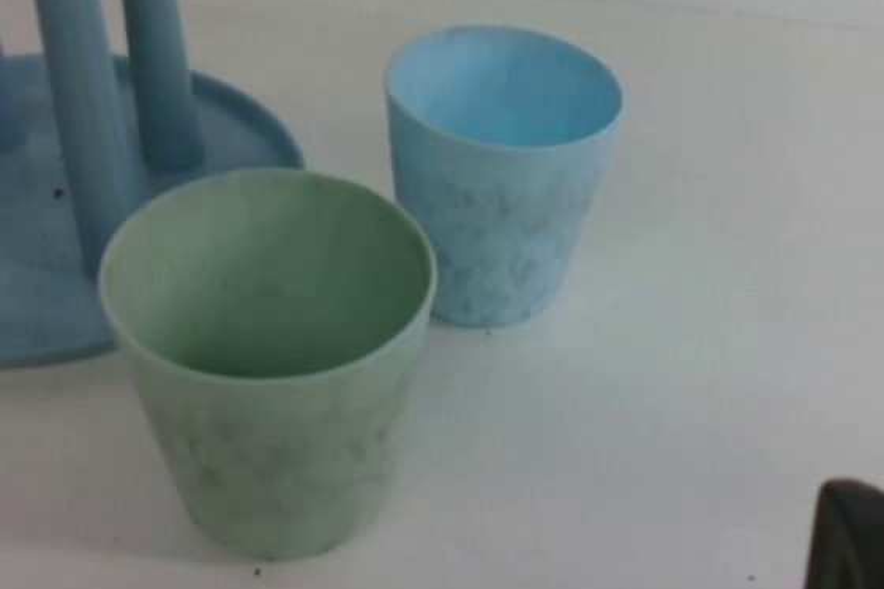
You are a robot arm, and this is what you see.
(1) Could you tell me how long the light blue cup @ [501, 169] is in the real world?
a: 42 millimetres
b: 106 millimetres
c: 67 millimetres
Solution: b
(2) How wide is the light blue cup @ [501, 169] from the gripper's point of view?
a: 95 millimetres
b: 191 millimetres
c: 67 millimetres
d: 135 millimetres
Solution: c
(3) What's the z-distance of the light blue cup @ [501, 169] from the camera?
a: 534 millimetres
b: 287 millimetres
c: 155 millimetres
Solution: b
